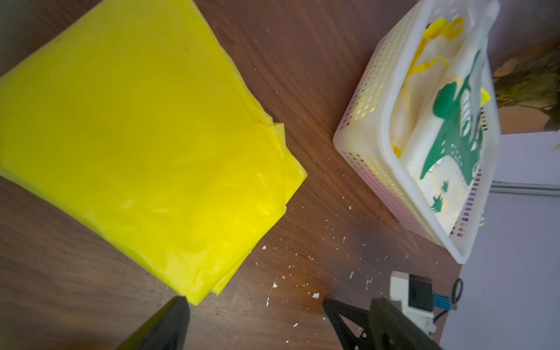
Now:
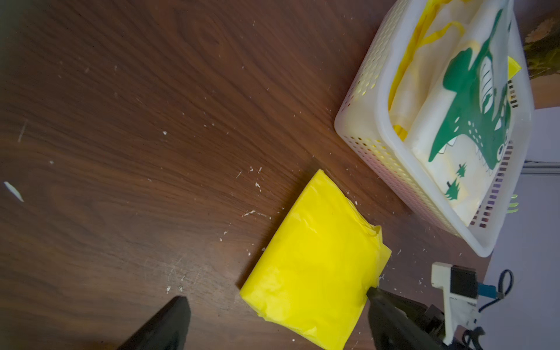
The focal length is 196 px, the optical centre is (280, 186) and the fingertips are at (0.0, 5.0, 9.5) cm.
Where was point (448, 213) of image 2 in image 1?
[433, 224]
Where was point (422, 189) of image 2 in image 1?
[412, 203]
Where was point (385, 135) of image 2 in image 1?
[385, 155]
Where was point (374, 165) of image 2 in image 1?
[367, 179]
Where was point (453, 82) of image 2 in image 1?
[442, 110]
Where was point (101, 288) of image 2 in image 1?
[97, 280]
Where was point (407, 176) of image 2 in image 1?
[399, 191]
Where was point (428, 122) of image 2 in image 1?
[421, 144]
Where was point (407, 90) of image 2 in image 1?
[400, 113]
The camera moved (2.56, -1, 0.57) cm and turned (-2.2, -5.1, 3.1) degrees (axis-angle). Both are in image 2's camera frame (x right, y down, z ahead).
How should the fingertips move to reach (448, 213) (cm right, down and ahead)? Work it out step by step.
Match in image 1: (433, 224)
Lens distortion: small
Corrected for the turn = (433, 224) rotated by (2.2, 5.1, -3.1) degrees = (464, 210)
Shift in x = 464 − 448 = 16 px
Pixels from centre = 464 − 280 = 184 px
Depth = (focal length × move right − pixels from centre × move ahead) ÷ shift = (196 × 2.56 − 184 × 0.57) ÷ 16 = (501.76 − 104.88) ÷ 16 = 396.88 ÷ 16 = 24.8 cm
Right of the camera ≈ 21.3 cm
Down from the camera ≈ 3.1 cm
Offset = (right, down, depth) − fingertips = (21.3, 3.1, 24.8) − (0.0, 5.0, 9.5) = (21.3, -1.9, 15.3) cm
Between the fingers? no
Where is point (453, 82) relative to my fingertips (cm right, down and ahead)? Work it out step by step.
Match in image 1: (442, 110)
Lens distortion: small
Corrected for the turn = (442, 110) rotated by (2.2, 5.1, -3.1) degrees = (472, 84)
Shift in x = 472 − 453 = 19 px
Pixels from centre = 472 − 280 = 192 px
Depth = (focal length × move right − pixels from centre × move ahead) ÷ shift = (196 × 2.56 − 192 × 0.57) ÷ 19 = (501.76 − 109.44) ÷ 19 = 392.32 ÷ 19 = 20.6 cm
Right of the camera ≈ 18.3 cm
Down from the camera ≈ -10.3 cm
Offset = (right, down, depth) − fingertips = (18.3, -10.3, 20.6) − (0.0, 5.0, 9.5) = (18.3, -15.3, 11.1) cm
Between the fingers? no
